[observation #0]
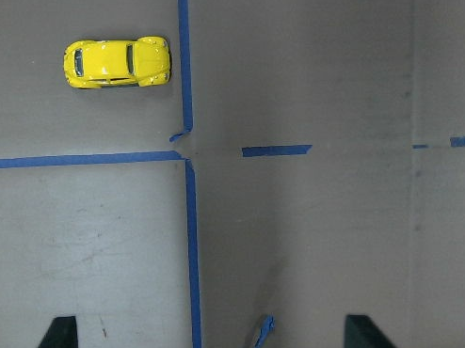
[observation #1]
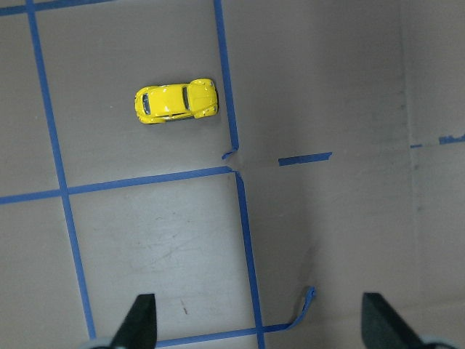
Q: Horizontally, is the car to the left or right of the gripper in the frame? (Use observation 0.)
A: Left
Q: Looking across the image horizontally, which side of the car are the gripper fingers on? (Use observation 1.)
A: Right
